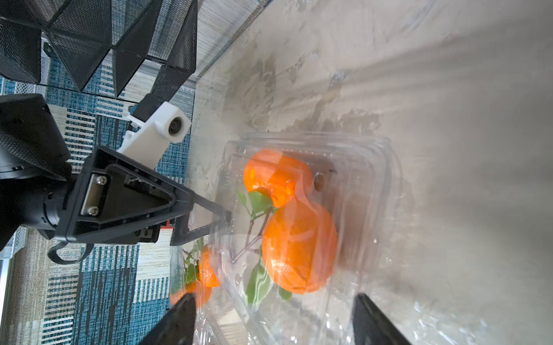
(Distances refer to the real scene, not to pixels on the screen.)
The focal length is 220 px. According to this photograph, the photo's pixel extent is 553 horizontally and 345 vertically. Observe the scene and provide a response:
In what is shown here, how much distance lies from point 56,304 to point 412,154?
2.968ft

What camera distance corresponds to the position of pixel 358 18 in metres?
0.20

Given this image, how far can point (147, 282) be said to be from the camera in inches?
28.43

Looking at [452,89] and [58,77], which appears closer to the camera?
[452,89]

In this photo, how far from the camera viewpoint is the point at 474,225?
116 millimetres

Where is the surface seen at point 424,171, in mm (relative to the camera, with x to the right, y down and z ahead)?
(92, 0, 139)

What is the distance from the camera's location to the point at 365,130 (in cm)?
17.7

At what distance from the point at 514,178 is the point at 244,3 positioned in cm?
43.0

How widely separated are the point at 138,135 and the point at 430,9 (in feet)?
0.84

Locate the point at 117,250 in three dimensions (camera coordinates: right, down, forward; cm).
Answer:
(-48.9, 22.5, 67.2)

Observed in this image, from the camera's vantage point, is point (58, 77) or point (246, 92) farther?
point (58, 77)

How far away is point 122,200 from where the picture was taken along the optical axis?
16.6 cm

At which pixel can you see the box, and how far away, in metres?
[365, 196], 0.170 metres

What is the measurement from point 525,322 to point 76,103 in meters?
0.86

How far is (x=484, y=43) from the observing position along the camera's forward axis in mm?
123

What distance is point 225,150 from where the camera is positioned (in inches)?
16.37

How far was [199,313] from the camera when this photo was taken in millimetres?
404

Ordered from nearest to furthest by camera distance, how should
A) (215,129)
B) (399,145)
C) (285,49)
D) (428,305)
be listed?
1. (428,305)
2. (399,145)
3. (285,49)
4. (215,129)
